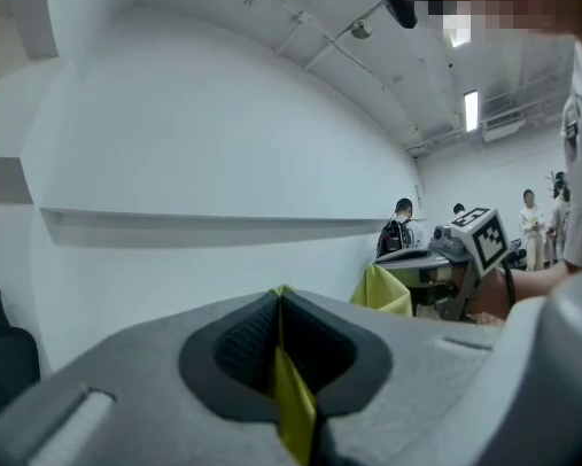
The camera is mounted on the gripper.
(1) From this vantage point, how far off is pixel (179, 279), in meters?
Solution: 0.780 meters
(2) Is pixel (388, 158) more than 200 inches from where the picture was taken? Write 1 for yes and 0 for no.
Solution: 0
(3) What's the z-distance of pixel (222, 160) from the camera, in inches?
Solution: 31.8 inches
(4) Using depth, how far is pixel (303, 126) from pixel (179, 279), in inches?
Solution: 53.3 inches
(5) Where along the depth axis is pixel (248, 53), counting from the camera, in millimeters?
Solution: 945 millimeters
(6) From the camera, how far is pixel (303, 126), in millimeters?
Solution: 1223 millimeters
